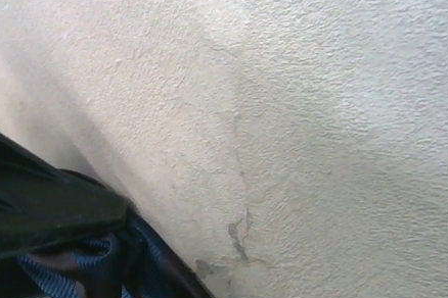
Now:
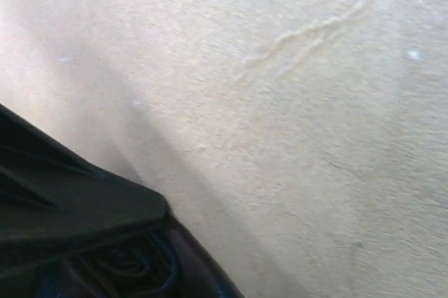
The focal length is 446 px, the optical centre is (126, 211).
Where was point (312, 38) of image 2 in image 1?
out of view
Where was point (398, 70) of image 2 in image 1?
out of view
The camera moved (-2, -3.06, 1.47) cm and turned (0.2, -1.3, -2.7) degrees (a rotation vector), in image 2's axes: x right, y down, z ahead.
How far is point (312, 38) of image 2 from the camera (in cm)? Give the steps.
In image 1: out of view, so can't triangulate
Estimated depth ≈ 9.9 cm
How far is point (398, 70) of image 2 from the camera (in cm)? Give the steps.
In image 1: out of view, so can't triangulate
Estimated depth ≈ 8.6 cm
